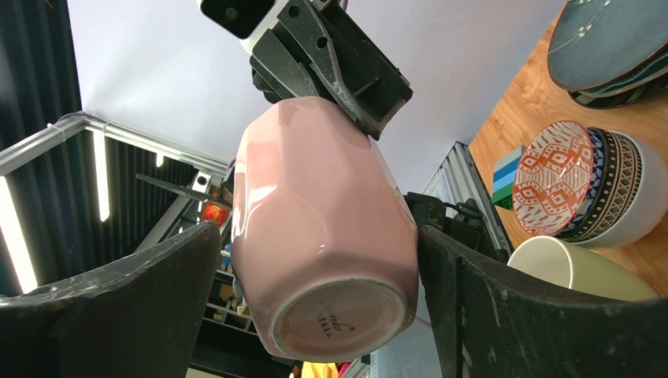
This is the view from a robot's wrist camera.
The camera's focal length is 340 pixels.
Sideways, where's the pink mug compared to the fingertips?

Right: 5 mm

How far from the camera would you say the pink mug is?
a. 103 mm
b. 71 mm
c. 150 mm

a

